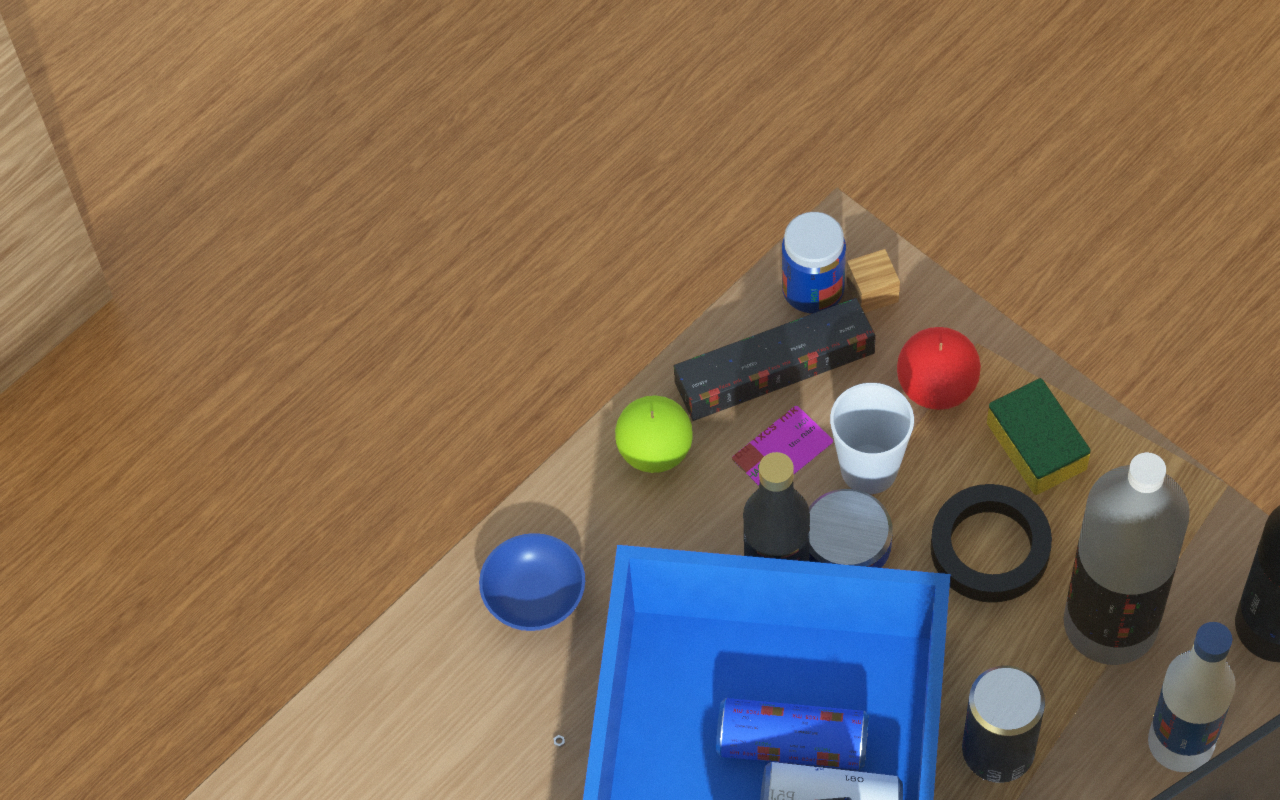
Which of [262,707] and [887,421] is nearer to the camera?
[887,421]

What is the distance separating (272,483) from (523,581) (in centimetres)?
99.5

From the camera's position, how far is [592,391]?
147.16 inches

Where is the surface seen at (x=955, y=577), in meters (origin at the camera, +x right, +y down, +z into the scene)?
(0.293, 0.165, 2.726)

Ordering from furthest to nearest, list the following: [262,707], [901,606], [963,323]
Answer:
[262,707] > [963,323] > [901,606]

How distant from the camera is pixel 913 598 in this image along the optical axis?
264.8 cm

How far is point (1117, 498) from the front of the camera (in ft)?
8.15

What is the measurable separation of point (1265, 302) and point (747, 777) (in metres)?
1.38

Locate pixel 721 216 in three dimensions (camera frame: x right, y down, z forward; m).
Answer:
(0.107, -0.241, 3.854)

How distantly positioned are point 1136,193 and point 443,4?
979 mm

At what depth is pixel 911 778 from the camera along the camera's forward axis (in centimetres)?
265.6

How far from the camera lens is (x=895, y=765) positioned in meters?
2.66

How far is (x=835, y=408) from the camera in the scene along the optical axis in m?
2.73

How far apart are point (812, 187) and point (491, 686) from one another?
132.3cm

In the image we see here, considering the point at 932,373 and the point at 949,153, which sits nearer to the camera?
the point at 932,373

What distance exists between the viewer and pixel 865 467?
8.963ft

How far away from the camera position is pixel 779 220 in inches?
151.48
